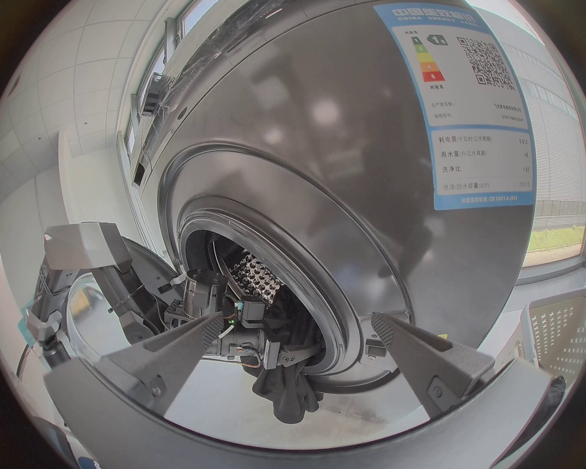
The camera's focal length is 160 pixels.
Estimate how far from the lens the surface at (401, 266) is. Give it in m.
Approximately 0.08 meters.
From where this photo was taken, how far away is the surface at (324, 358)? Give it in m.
Roughly 0.17 meters.
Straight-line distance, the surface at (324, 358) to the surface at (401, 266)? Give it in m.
Roughly 0.17 meters.
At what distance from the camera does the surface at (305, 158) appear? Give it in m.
Its depth is about 0.08 meters.
